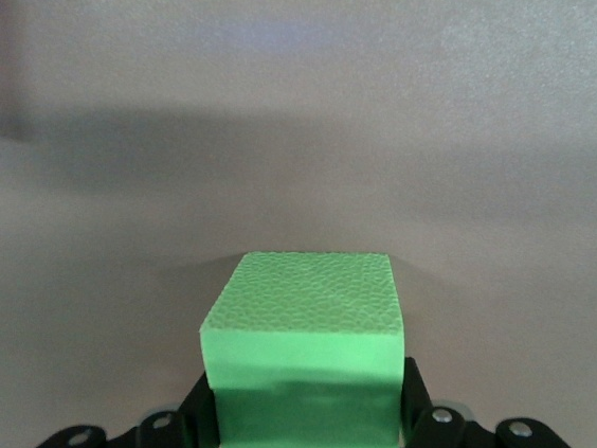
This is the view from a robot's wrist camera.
Query: The green block closer than 30 mm to the fingertips? Return a boolean.
Result: false
